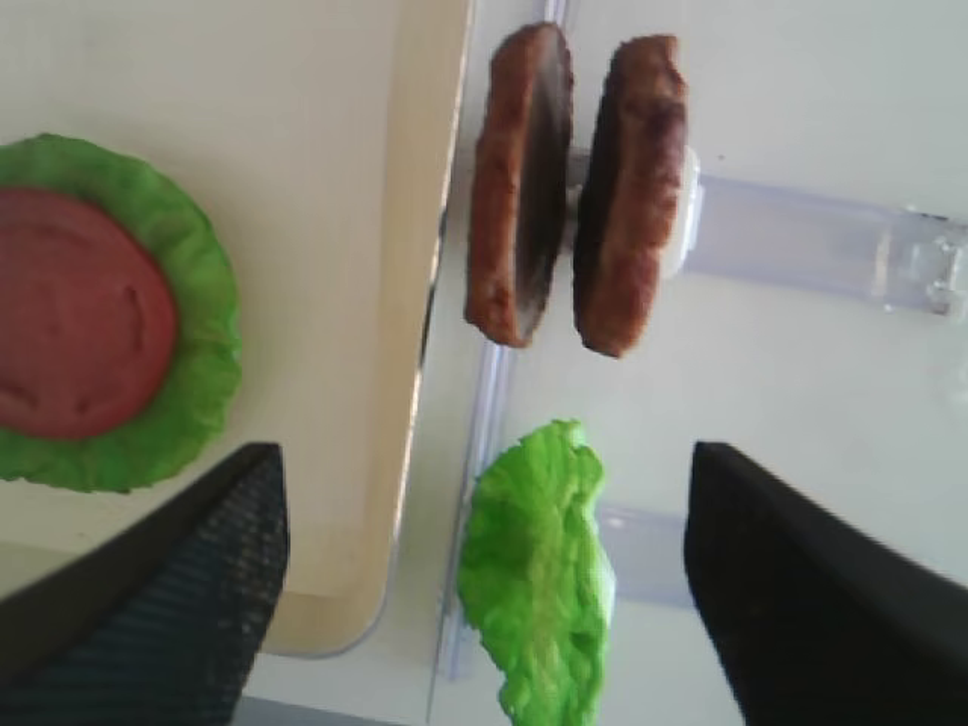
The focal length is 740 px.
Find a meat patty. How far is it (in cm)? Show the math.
Location: (629, 195)
Opposite edges: (598, 352), (662, 36)
Apparent span = √((662 − 598)² + (352 − 36)²) = 322 px
Real span ≈ 8.3 cm
Depth = focal length × real span ÷ apparent span = 740 × 8.3 ÷ 322 = 19.1 cm
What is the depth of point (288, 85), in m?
0.260
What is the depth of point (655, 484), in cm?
28.1
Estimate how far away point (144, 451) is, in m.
0.256
